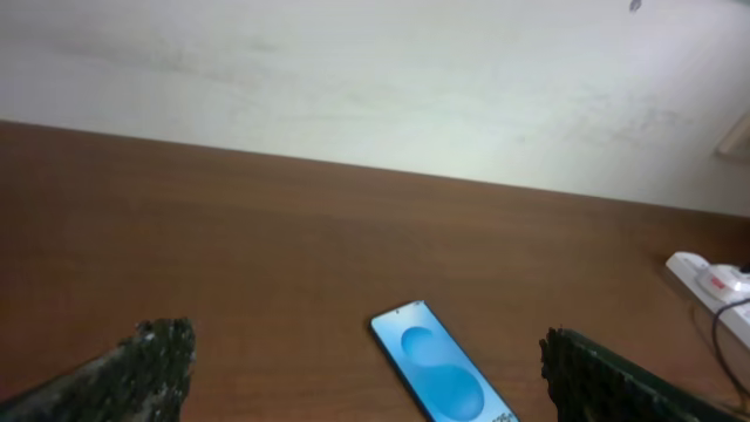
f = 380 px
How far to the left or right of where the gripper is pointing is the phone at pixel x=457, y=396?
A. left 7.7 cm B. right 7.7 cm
B
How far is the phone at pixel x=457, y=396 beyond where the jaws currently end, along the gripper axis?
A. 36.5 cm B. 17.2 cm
B
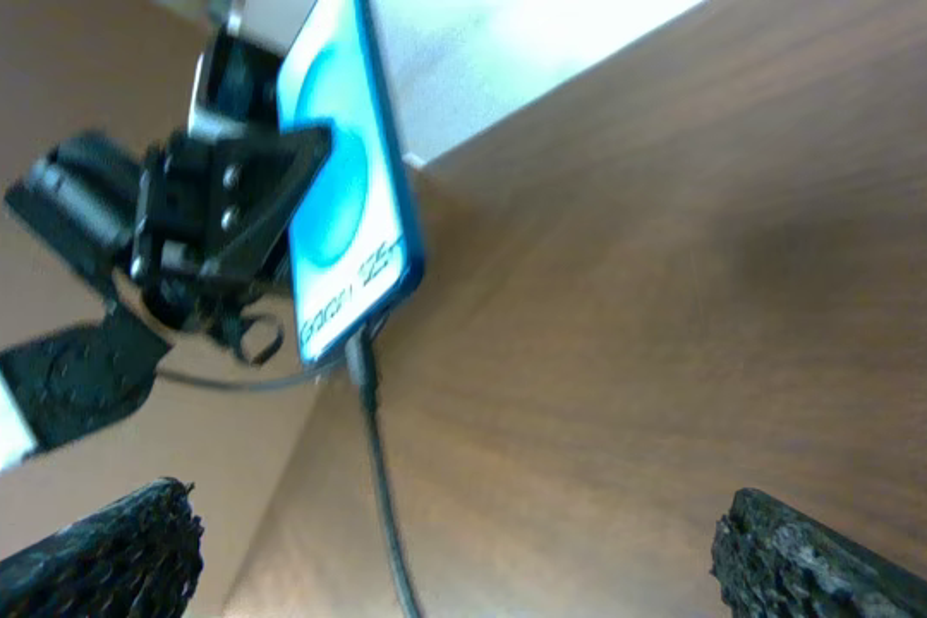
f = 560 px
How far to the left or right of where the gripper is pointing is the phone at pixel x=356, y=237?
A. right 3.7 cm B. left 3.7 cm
B
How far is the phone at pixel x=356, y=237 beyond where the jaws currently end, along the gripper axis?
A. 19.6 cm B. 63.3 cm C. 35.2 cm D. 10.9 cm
D
